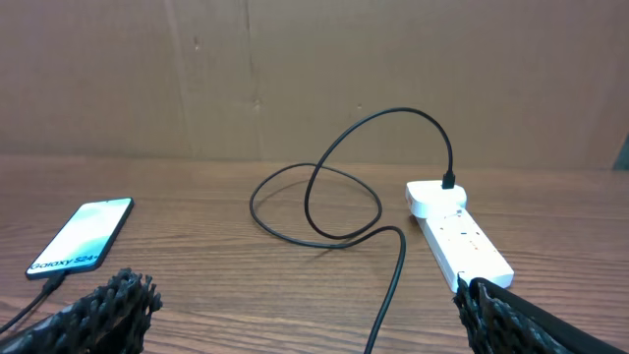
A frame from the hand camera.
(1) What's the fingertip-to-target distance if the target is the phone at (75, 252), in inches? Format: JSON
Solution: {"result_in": 16.2}
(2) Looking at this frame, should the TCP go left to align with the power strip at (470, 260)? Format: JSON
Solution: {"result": false}
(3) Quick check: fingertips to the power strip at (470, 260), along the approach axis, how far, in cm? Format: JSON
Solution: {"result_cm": 19.5}
